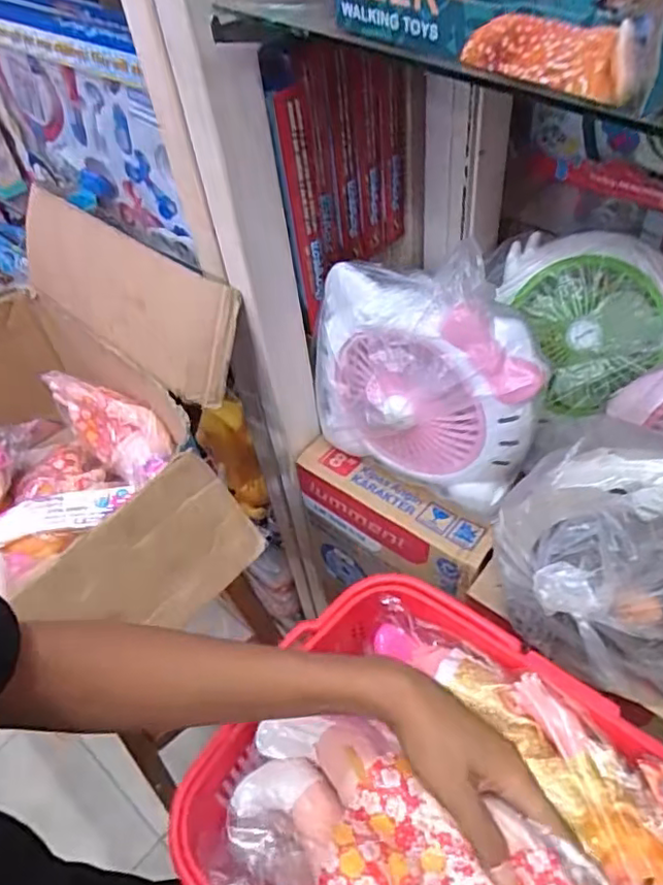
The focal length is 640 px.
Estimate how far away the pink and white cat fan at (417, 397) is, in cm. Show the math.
Opposite edges: (471, 243), (471, 512)
Physical span ≈ 28.5 cm
Span in pixels = 512 - 243 = 269 px
Distance = focal length × physical span / span in pixels = 640 × 28.5 / 269 = 67.8 cm
